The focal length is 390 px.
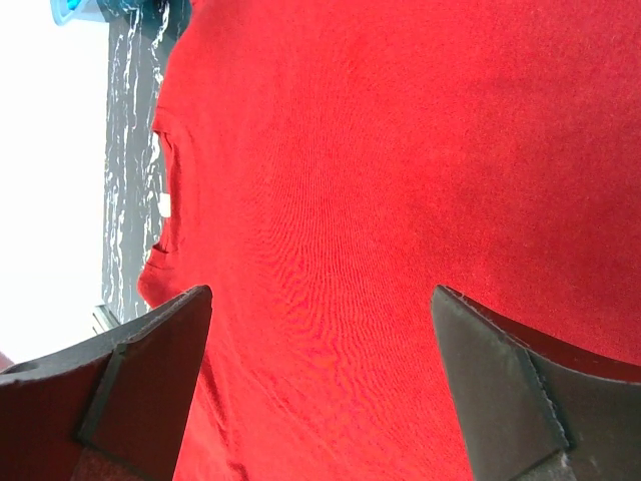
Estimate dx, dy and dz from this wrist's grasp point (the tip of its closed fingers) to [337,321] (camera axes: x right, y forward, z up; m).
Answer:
(0.010, 0.107, -0.030)

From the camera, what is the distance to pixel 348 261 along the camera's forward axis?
9.72 inches

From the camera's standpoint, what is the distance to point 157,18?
47.3cm

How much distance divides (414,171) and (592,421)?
0.162m

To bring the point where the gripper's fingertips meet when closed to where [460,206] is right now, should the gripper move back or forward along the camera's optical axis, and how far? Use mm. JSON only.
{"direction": "forward", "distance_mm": 41}

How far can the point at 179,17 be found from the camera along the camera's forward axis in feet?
1.389

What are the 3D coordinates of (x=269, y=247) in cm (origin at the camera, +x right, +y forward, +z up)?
(-4.3, 30.7, -0.2)

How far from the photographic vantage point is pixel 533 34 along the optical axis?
0.163 meters

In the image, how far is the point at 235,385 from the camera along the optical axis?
0.359m

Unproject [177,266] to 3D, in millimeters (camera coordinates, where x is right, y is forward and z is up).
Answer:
(-164, 438, -24)

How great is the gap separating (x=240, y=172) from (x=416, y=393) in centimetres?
22.4

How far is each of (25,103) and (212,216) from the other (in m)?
0.477

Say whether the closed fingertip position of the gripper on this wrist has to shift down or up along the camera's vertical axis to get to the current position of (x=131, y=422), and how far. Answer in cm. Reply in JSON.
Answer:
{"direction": "down", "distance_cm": 2.1}

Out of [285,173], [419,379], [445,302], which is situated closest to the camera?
[445,302]

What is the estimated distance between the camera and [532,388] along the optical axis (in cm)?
7.8

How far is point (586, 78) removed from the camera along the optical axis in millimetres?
150

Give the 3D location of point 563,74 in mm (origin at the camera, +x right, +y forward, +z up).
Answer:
(96, 155, 68)

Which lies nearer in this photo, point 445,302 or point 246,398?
point 445,302

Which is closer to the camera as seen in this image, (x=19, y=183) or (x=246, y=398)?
(x=246, y=398)

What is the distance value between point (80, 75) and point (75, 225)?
0.842ft

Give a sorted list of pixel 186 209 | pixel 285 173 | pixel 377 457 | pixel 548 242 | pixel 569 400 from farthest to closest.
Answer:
pixel 186 209
pixel 285 173
pixel 377 457
pixel 548 242
pixel 569 400

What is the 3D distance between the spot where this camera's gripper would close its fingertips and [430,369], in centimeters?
9.3

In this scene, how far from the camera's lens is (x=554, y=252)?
0.161 metres

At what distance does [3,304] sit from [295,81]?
69.4cm

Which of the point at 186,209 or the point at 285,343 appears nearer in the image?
the point at 285,343

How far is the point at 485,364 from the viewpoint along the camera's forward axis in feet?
0.331

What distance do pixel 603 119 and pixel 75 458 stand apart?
0.620 feet
